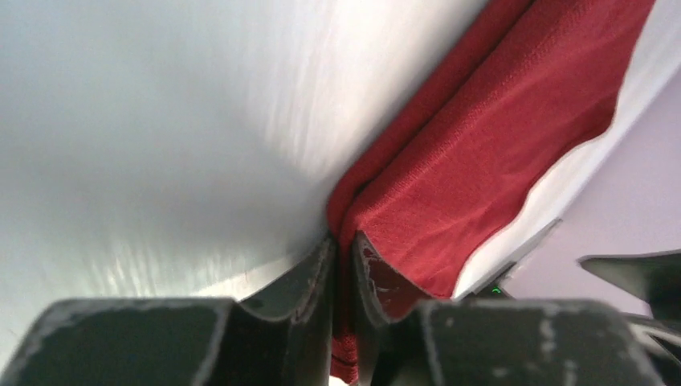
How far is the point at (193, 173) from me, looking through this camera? Roughly 84 millimetres.
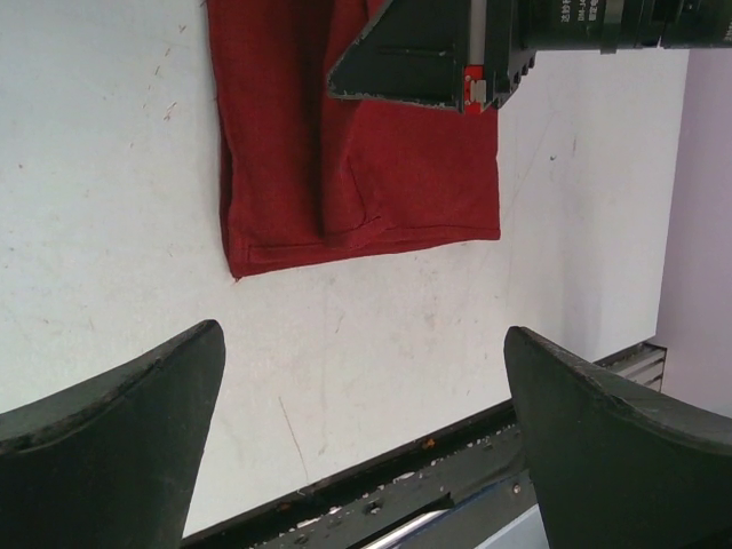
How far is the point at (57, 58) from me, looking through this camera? Roughly 222 millimetres.
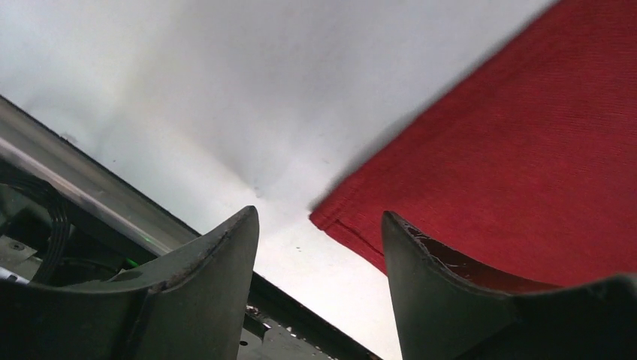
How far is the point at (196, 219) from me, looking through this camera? Roughly 171 millimetres.
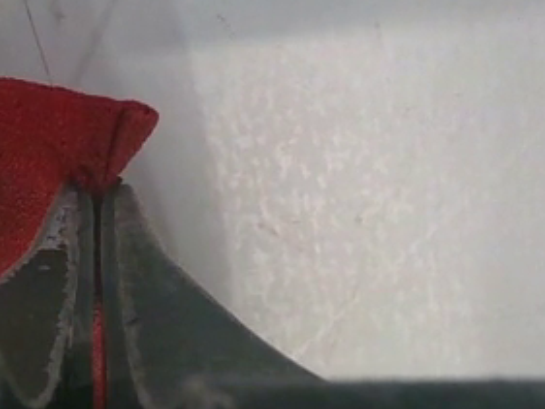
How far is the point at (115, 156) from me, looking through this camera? Roughly 143 millimetres.
